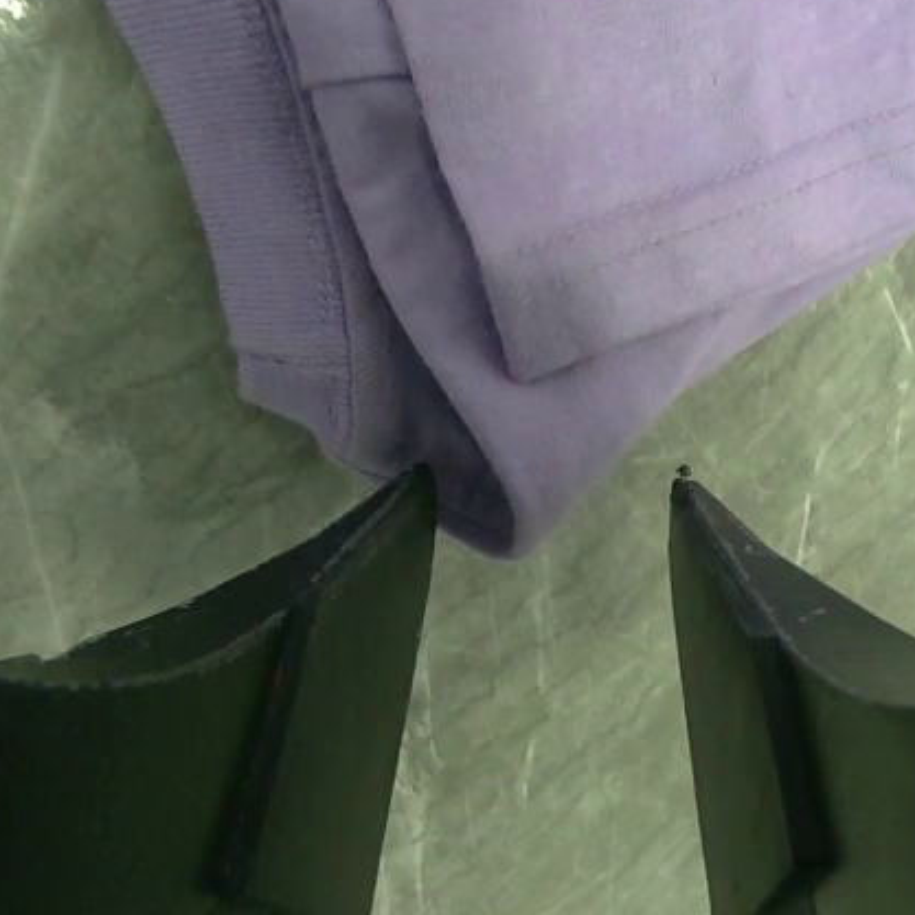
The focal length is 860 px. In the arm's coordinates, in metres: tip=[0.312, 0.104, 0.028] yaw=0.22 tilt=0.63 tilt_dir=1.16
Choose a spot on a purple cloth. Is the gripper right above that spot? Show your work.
Purple cloth: pixel (525, 499)
Going straight down, the gripper lands at: (550, 495)
Gap right in the picture: about -0.006 m
Gap up in the picture: about 0.004 m
Picture right, in the arm's axes = (cos(yaw), sin(yaw)) = (cos(0.22), sin(0.22)) = (0.976, 0.218)
Picture up, in the arm's axes = (-sin(yaw), cos(yaw)) = (-0.218, 0.976)
Move = gap right * picture right + gap up * picture up = -0.006 * (0.976, 0.218) + 0.004 * (-0.218, 0.976) = (-0.007, 0.003) m
Goal = tip + move = (0.312, 0.104) + (-0.007, 0.003) = (0.305, 0.107) m
Length of the move = sqrt((-0.007)^2 + 0.003^2) = 0.008 m
Lined up (within 0.02 m)? 0.008 < 0.02, so yes
